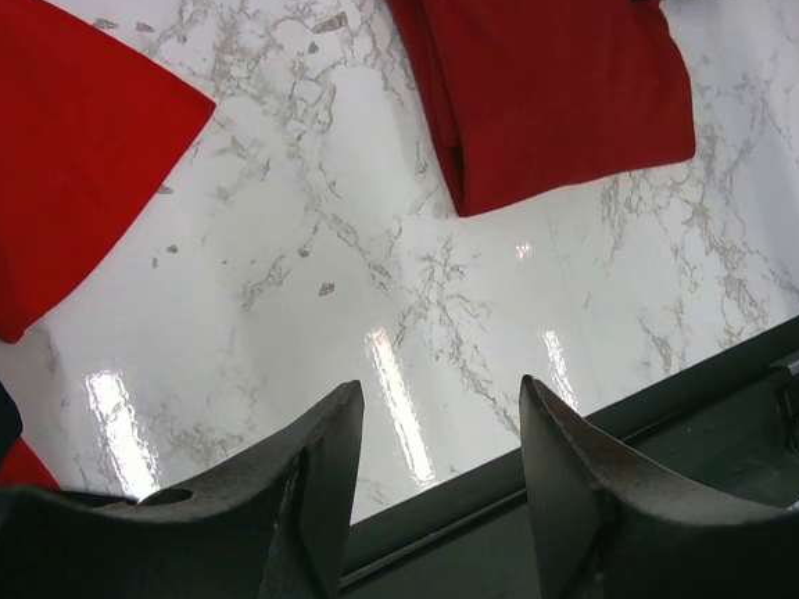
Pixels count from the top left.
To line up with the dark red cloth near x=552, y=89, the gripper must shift right.
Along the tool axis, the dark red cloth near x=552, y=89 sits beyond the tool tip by 0.27 m.
